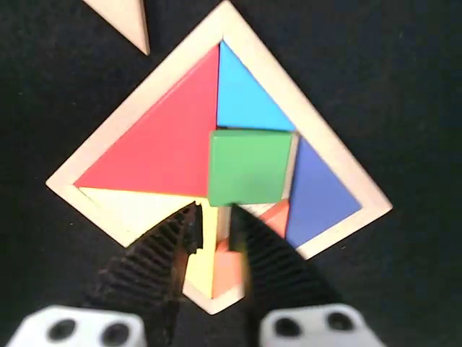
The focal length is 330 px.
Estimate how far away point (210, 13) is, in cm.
13.2
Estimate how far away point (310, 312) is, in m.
0.079
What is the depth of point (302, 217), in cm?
17.0
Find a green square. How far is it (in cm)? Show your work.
Location: (249, 166)
Edge pixels: (209, 167), (293, 167)
Apparent size = 293 - 209 = 84 px
Real size: about 4.1 cm
Distance from the camera = focal length * real size / apparent size = 330 * 4.1 / 84 = 16.1 cm
